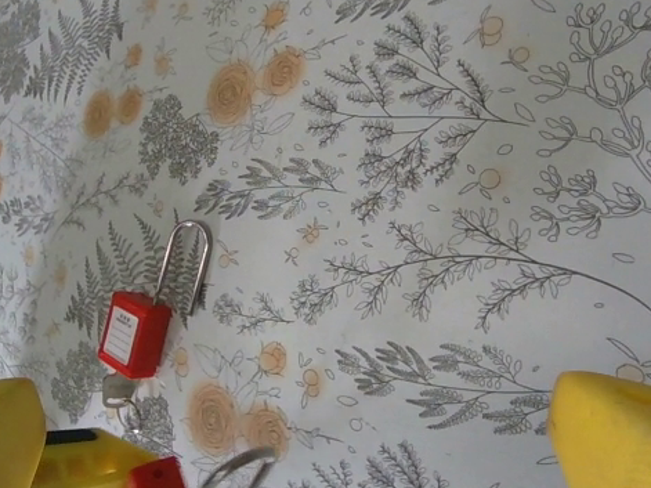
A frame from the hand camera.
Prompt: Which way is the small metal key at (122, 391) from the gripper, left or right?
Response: Left

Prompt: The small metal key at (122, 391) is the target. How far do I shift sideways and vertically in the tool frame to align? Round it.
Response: Left: 11cm, down: 19cm

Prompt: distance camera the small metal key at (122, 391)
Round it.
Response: ~35cm

